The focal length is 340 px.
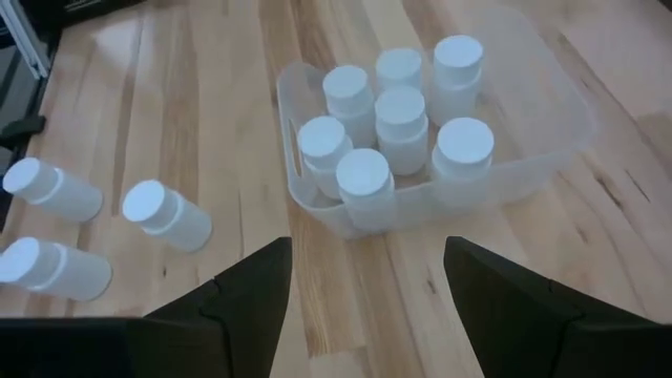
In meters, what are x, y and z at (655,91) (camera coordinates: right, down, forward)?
(0.275, -0.086, 0.292)

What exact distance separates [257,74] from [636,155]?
0.37m

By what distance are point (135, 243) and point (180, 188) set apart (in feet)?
0.22

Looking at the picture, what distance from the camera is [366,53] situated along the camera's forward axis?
38.2 cm

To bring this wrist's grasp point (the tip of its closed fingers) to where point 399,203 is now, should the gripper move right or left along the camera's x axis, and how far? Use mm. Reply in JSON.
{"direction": "right", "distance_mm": 32}

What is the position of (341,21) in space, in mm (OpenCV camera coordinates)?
(7, -207, 414)

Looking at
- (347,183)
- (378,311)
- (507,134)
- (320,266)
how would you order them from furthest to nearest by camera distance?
(507,134) > (320,266) > (378,311) > (347,183)

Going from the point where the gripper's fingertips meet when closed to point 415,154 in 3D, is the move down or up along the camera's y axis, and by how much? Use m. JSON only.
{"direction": "up", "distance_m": 0.048}

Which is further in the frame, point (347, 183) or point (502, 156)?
point (502, 156)

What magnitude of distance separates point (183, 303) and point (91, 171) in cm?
40.8

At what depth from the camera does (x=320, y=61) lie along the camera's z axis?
39.0 centimetres

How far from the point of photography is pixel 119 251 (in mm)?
328

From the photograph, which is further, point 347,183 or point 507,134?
point 507,134

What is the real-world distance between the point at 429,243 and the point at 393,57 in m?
0.15

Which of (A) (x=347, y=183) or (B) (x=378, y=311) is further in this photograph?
(B) (x=378, y=311)

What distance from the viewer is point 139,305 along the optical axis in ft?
0.98

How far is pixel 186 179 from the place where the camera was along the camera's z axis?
35.2 centimetres

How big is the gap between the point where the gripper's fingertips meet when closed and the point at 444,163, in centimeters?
13.6

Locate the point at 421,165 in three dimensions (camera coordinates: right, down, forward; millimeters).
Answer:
(74, -23, 298)

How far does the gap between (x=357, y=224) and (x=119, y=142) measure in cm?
31.5

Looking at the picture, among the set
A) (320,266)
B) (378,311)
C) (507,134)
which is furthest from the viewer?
(507,134)

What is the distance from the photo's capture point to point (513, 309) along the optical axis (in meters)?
0.07

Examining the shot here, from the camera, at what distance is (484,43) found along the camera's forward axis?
0.35 meters

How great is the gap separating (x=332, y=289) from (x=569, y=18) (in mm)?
360

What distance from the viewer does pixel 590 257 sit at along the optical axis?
244 millimetres

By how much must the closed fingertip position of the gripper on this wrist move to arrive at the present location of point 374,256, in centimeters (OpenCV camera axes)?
(2.0, 3.4, 16.7)

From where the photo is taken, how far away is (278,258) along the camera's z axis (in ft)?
0.29
